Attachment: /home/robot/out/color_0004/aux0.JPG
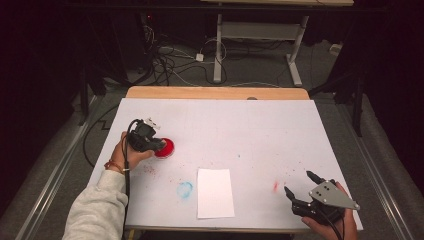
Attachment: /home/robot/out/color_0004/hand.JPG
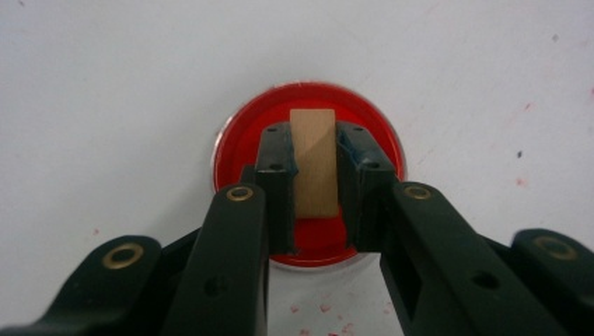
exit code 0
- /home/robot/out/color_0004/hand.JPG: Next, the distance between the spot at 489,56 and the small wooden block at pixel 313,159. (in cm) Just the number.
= 11.2
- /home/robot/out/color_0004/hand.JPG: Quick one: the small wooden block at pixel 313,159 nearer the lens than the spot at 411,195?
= no
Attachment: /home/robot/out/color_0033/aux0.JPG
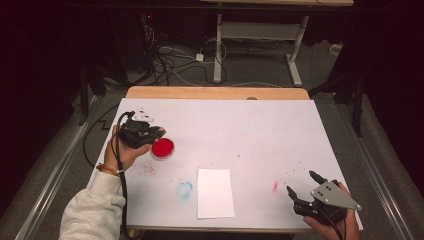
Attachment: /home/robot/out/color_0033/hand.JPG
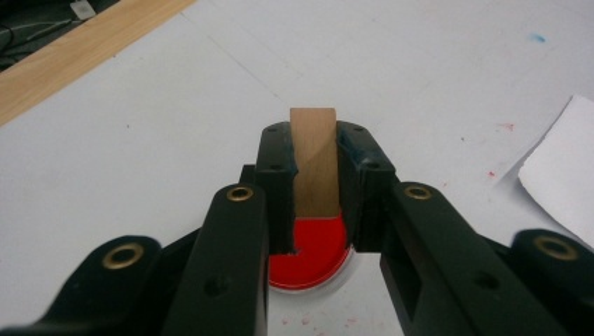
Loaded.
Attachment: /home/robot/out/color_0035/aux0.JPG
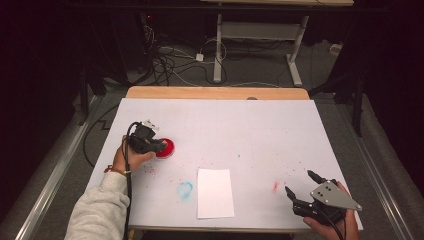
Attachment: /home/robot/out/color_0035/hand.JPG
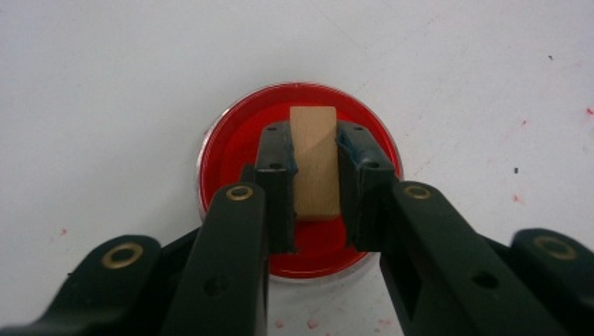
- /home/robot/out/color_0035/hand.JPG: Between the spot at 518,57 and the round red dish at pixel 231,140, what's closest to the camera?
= round red dish at pixel 231,140
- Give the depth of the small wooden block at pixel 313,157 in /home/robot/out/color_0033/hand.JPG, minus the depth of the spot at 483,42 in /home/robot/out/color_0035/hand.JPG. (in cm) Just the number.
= -4.7
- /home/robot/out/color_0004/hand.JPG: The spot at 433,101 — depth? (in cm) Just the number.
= 14.4
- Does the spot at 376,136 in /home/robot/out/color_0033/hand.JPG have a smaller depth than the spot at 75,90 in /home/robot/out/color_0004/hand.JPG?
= no
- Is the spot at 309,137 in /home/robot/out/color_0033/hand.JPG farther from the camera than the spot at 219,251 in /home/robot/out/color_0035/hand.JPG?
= yes
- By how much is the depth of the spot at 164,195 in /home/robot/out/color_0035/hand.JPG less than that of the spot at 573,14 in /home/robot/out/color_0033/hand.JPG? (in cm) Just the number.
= 13.5
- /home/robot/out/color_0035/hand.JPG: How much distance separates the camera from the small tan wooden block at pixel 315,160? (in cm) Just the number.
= 10.3
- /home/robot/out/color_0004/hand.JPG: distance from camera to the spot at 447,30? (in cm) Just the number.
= 15.2
